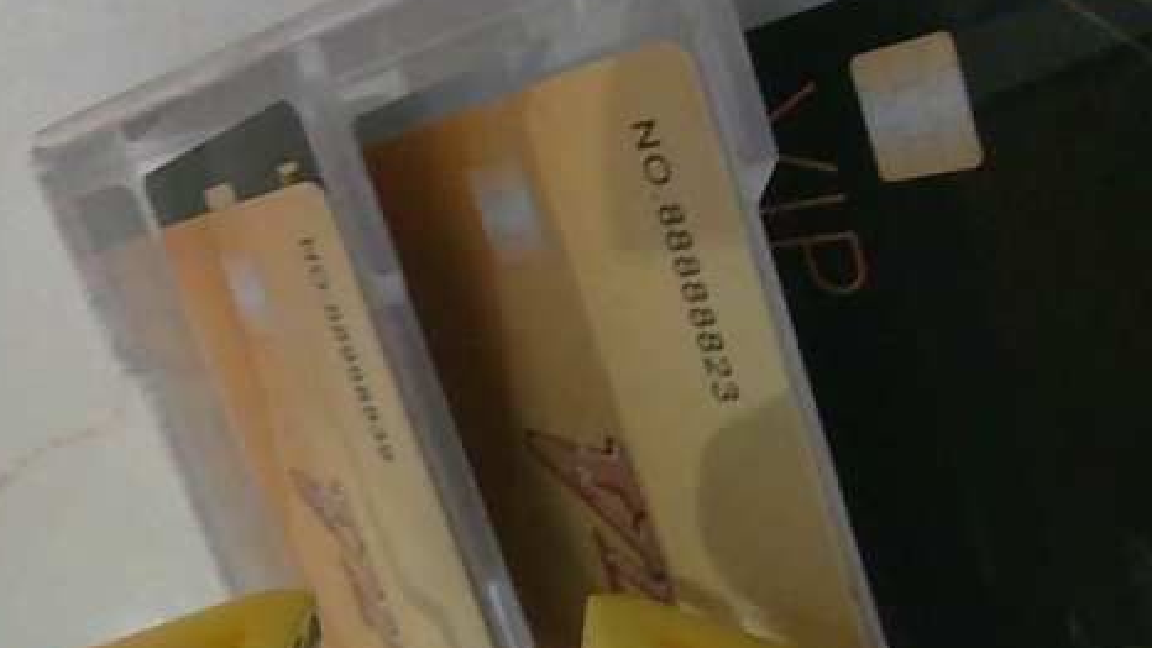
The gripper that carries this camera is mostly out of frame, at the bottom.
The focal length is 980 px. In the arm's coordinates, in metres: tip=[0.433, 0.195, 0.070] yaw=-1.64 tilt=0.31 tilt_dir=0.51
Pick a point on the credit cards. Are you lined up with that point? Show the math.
Credit cards: pixel (641, 315)
Spot straight below the gripper: (460, 608)
Offset right in the picture ≈ 0.016 m
Offset up in the picture ≈ 0.032 m
Picture right, in the arm's axes = (cos(yaw), sin(yaw)) = (cos(-1.64), sin(-1.64)) = (-0.069, -0.998)
Picture up, in the arm's axes = (-sin(yaw), cos(yaw)) = (0.998, -0.069)
Move = offset right × picture right + offset up × picture up = 0.016 × (-0.069, -0.998) + 0.032 × (0.998, -0.069) = (0.031, -0.018) m
Goal = tip + move = (0.433, 0.195) + (0.031, -0.018) = (0.464, 0.177) m
Distance to move = √(0.031² + (-0.018)²) = 0.036 m
Lined up (within 0.02 m)? 0.036 ≥ 0.02, so no
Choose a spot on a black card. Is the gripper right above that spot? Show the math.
Black card: pixel (1037, 340)
Spot straight below the gripper: (460, 608)
Offset right in the picture ≈ 0.047 m
Offset up in the picture ≈ 0.032 m
Picture right, in the arm's axes = (cos(yaw), sin(yaw)) = (cos(-1.64), sin(-1.64)) = (-0.069, -0.998)
Picture up, in the arm's axes = (-sin(yaw), cos(yaw)) = (0.998, -0.069)
Move = offset right × picture right + offset up × picture up = 0.047 × (-0.069, -0.998) + 0.032 × (0.998, -0.069) = (0.029, -0.049) m
Goal = tip + move = (0.433, 0.195) + (0.029, -0.049) = (0.462, 0.146) m
Distance to move = √(0.029² + (-0.049)²) = 0.057 m
Lined up (within 0.02 m)? 0.057 ≥ 0.02, so no
